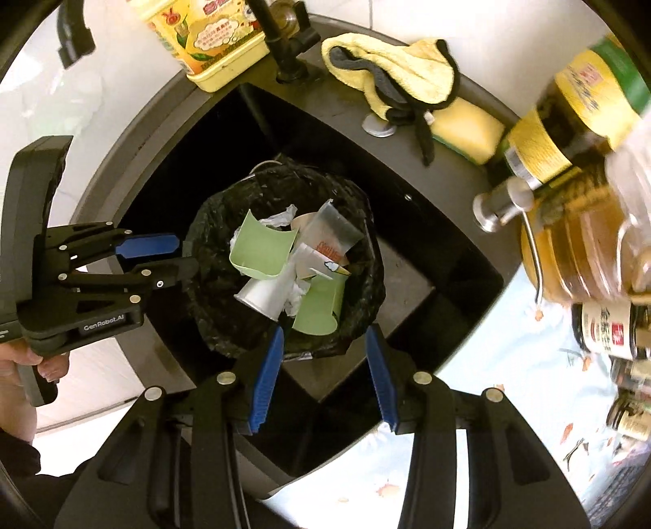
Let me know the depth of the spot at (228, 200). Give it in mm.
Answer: 305 millimeters
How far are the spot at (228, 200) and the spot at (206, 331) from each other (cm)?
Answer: 16.9 centimeters
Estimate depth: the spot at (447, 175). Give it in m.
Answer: 0.206 meters
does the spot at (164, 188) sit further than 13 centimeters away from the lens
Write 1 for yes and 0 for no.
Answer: 1
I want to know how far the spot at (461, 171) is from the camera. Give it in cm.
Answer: 20.4 centimeters
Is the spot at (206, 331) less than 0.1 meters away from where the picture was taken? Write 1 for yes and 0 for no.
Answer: 0
